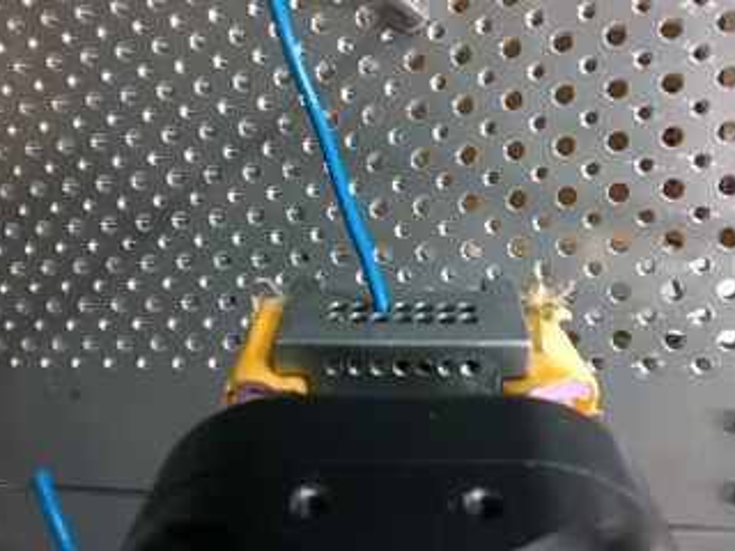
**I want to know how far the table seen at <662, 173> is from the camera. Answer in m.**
0.280 m.

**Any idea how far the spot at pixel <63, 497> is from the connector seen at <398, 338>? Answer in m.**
0.368 m.

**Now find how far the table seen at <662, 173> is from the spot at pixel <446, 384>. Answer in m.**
0.206 m.

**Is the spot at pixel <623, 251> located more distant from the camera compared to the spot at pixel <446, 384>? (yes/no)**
Yes.

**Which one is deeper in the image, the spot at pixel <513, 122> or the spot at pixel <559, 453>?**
The spot at pixel <513, 122>.

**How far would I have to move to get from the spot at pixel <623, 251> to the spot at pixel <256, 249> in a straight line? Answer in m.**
0.173 m.

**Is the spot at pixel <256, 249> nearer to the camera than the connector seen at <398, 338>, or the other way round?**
The connector seen at <398, 338>.

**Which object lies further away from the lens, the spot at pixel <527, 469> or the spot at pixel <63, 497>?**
The spot at pixel <63, 497>.

